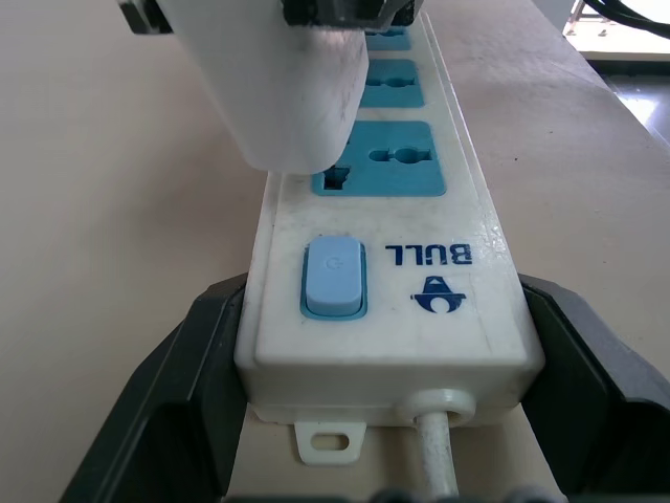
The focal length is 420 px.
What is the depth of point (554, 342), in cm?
7.4
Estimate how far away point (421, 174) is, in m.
0.11
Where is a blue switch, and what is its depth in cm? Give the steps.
Location: (332, 277)
Endpoints: (302, 278), (365, 278)
Apparent span = 365 - 302 = 63 px
Real span ≈ 1.3 cm
Depth = focal length * real span / apparent span = 420 * 1.3 / 63 = 8.7 cm
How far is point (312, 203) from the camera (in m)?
0.10
